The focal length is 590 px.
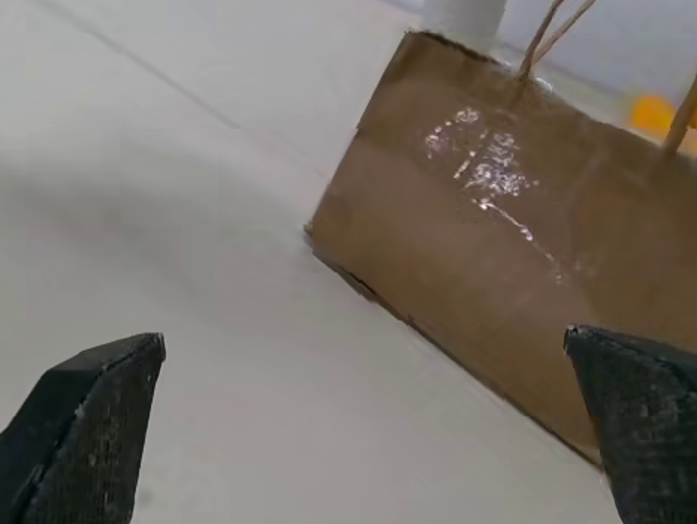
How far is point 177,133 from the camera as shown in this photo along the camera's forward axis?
16.36 inches

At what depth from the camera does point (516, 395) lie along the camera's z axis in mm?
280

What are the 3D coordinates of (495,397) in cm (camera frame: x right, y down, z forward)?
(7.0, 6.5, 28.5)

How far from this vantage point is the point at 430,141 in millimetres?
299

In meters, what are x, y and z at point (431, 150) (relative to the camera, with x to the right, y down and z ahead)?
(0.041, -0.055, 0.299)

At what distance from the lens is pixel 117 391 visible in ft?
0.256

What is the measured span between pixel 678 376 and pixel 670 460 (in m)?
0.010

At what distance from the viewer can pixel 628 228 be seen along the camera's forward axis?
0.252m

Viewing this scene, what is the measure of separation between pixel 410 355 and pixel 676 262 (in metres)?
0.121

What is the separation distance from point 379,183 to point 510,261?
0.079 m

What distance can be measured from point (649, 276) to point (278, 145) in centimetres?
26.7

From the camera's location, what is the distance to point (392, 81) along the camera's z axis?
0.309 m

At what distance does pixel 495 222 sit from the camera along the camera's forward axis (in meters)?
0.283

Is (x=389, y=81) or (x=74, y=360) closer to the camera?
(x=74, y=360)

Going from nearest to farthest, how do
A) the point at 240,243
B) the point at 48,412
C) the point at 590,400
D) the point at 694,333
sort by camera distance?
1. the point at 48,412
2. the point at 590,400
3. the point at 694,333
4. the point at 240,243

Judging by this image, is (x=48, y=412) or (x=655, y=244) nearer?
(x=48, y=412)

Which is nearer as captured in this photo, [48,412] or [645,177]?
[48,412]

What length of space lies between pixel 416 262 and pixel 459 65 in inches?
3.82

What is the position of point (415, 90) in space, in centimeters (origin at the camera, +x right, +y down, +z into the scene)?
(3.3, -8.5, 30.3)

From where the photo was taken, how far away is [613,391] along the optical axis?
8.9 cm

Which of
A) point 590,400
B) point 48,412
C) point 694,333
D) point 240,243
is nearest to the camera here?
point 48,412

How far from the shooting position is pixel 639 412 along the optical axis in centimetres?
8.2
